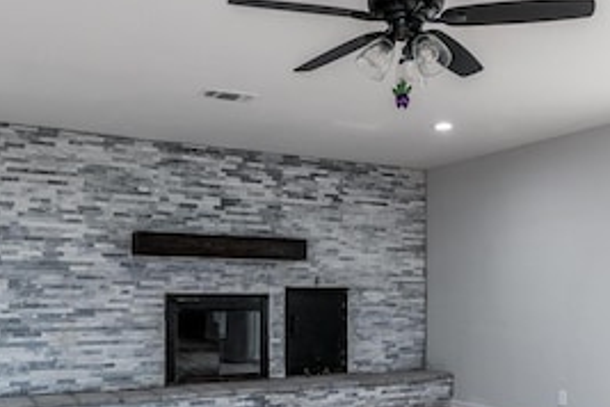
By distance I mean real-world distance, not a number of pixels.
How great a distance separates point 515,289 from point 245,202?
2557mm

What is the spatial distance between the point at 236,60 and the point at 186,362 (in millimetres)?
3109

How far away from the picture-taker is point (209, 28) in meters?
3.75

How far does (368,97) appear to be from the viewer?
4862mm

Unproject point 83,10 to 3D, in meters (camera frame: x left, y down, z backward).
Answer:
(0.98, -0.85, -3.57)

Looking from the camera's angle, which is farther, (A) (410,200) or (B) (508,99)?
(A) (410,200)

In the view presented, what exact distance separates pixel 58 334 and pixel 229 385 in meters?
1.43

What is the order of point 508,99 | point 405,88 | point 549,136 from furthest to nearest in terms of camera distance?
1. point 549,136
2. point 508,99
3. point 405,88

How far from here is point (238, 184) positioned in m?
6.73

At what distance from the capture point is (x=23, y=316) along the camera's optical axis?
231 inches

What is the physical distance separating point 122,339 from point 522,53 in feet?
13.2

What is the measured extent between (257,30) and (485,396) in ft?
13.8

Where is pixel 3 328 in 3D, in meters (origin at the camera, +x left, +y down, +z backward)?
(2.29, 0.99, -5.79)

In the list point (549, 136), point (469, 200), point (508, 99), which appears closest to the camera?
point (508, 99)

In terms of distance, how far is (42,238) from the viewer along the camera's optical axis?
236 inches

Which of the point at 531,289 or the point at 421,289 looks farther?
the point at 421,289

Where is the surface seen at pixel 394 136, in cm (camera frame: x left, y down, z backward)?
(-76, -54, -602)

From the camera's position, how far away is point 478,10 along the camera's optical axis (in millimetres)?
2579

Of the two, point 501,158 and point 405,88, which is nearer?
point 405,88

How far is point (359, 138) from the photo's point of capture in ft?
20.2

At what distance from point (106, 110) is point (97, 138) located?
0.85 meters

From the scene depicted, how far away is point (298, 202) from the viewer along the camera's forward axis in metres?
6.94

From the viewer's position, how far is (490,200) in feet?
21.6
